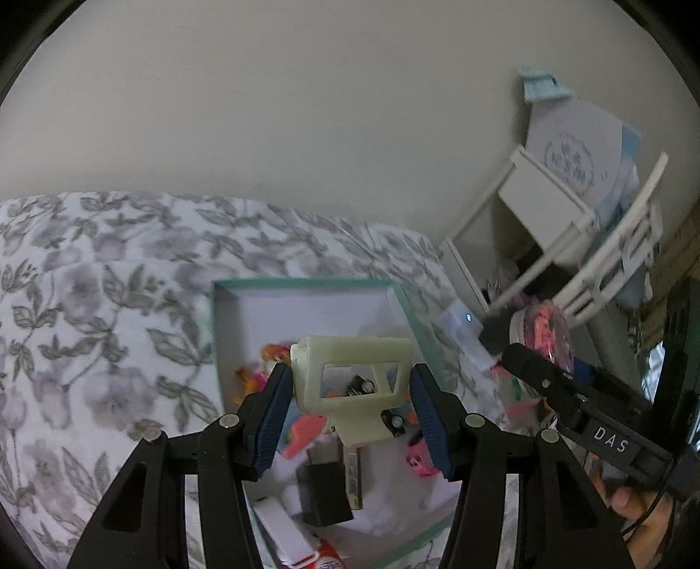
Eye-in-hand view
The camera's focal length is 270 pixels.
viewer distance to the spot at pixel (286, 337):
0.271m
the spot at pixel (481, 355)–the spot at pixel (263, 293) distance:
0.317m
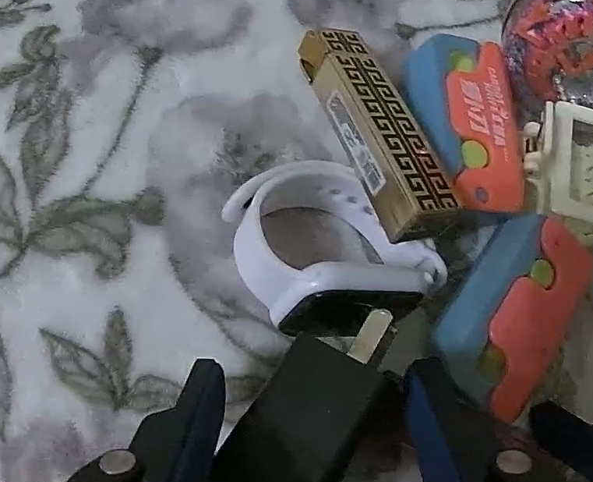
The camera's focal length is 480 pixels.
viewer distance to the spot at pixel (312, 267):
0.119m
the spot at pixel (167, 125)–the spot at pixel (549, 322) distance:
0.144m
